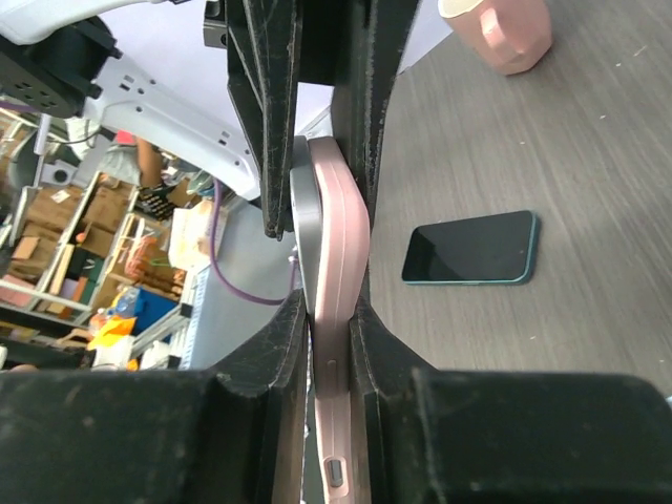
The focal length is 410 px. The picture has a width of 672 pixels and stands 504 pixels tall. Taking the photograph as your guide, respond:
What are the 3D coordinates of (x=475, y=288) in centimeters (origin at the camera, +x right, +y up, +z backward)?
(13.1, -3.5, -39.1)

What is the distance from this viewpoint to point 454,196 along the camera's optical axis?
460 millimetres

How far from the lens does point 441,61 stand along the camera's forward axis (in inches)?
23.03

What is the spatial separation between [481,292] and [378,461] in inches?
13.94

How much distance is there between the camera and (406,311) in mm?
443

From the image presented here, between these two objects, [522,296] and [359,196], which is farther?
[522,296]

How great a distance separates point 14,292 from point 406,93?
3.170 metres

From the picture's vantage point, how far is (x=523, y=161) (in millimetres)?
409

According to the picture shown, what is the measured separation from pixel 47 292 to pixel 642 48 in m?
3.432

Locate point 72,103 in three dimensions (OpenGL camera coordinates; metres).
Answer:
(-0.241, 0.135, -0.371)

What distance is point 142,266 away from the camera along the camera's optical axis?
9.085ft

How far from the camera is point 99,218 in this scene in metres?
3.397

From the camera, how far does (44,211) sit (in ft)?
10.207

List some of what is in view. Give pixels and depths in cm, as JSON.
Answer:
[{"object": "pink case", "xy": [342, 231], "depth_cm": 10.5}, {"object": "grey phone", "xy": [306, 201], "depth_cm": 11.3}]

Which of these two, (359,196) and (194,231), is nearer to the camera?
(359,196)

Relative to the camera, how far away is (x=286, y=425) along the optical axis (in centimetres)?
6.8

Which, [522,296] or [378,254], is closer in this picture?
[522,296]

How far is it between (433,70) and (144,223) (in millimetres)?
2964
